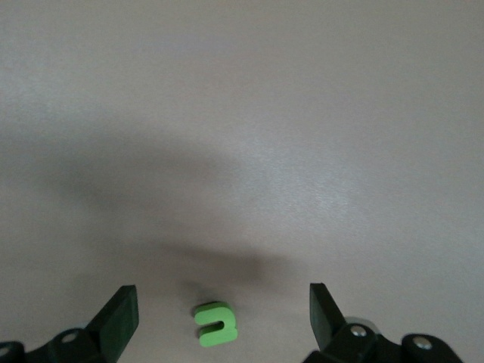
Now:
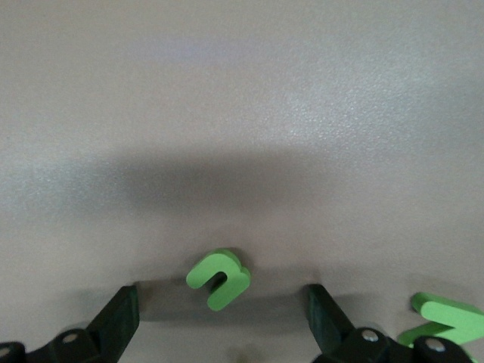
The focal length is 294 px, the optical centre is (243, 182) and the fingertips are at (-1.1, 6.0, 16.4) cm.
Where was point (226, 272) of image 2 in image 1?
[224, 322]
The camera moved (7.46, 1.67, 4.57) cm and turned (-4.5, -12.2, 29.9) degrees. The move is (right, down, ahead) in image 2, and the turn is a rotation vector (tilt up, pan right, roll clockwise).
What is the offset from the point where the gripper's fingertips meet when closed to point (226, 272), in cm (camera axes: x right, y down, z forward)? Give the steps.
Same point in image 1: (224, 322)
Lens distortion: small
Without the rotation = (224, 322) rotated by (4.5, 12.2, -29.9) degrees = (351, 275)
Shift in x = 351 - 226 = 125 px
Pixels from centre = 351 - 243 = 108 px
Depth = (focal length * move right - pixels from centre * move ahead) / shift = (294 * 7.46 - 108 * 4.57) / 125 = (2193.24 - 493.56) / 125 = 1699.68 / 125 = 13.6 cm
Right of the camera = (x - centre x) * depth / focal length = (226 - 243) * 13.6 / 294 = -0.8 cm
Down from the camera = (y - centre y) * depth / focal length = (272 - 182) * 13.6 / 294 = 4.2 cm
Offset = (right, down, depth) - fingertips = (-0.8, 4.2, 13.6) - (-1.1, 6.0, 16.4) = (0.3, -1.8, -2.8) cm
Between the fingers? no
